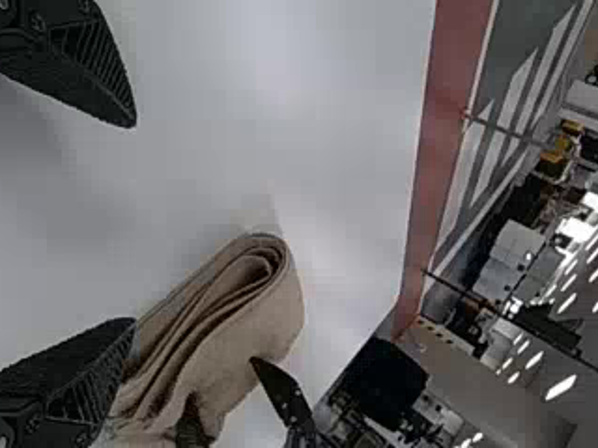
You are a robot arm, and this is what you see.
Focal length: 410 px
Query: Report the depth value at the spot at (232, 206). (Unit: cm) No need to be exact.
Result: Approx. 32cm.
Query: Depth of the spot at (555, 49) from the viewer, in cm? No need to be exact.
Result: Approx. 442cm.
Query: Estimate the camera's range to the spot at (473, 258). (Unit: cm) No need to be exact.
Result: Approx. 743cm.
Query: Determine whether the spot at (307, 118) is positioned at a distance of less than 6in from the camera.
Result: Nope.
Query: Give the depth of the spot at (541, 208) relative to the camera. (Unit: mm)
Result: Approx. 7130mm.
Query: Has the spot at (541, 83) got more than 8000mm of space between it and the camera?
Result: Nope.
